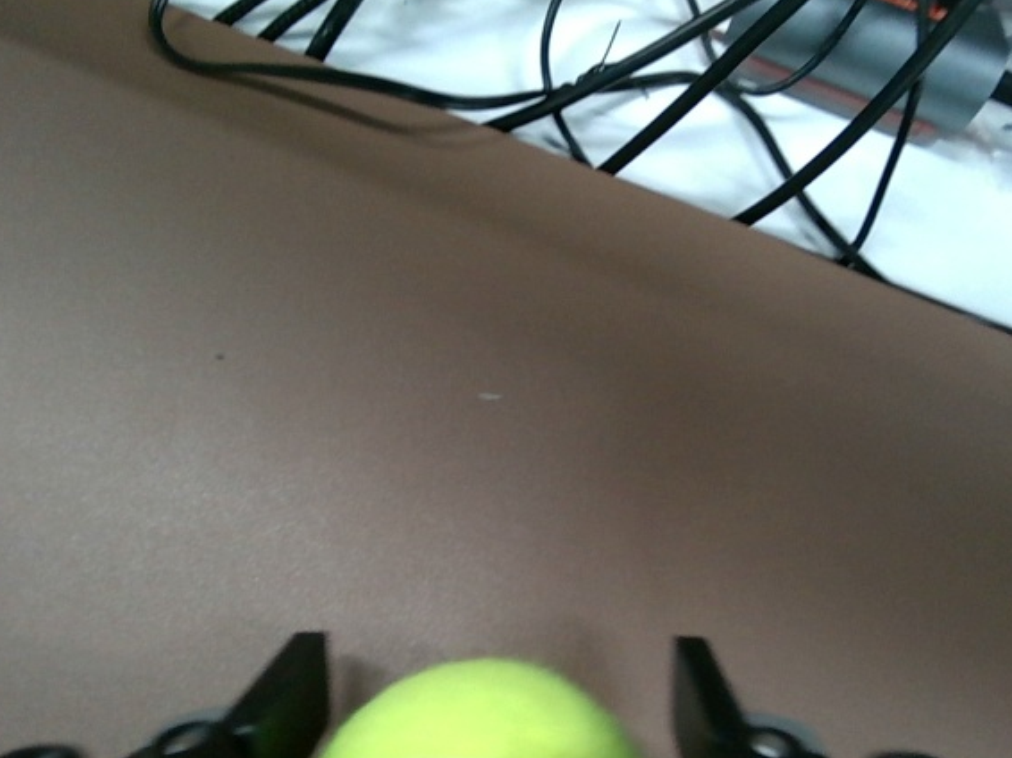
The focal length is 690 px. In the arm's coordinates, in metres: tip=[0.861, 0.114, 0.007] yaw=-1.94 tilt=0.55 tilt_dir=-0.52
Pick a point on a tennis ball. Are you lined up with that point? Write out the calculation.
Tennis ball: at (481, 746)
Where the gripper would land: (506, 660)
Gap right in the image ~ -0.005 m
Gap up in the image ~ -0.018 m
Image right, in the arm's axes = (cos(yaw), sin(yaw)) = (cos(-1.94), sin(-1.94)) = (-0.361, -0.933)
Image up, in the arm's axes = (-sin(yaw), cos(yaw)) = (0.933, -0.361)
Move = gap right * image right + gap up * image up = -0.005 * (-0.361, -0.933) + (-0.018) * (0.933, -0.361) = (-0.015, 0.011) m
Goal = tip + move = (0.861, 0.114) + (-0.015, 0.011) = (0.846, 0.125) m
Length of the move = sqrt((-0.015)**2 + 0.011**2) = 0.019 m
Lined up (within 0.02 m)? 0.019 < 0.02, so yes
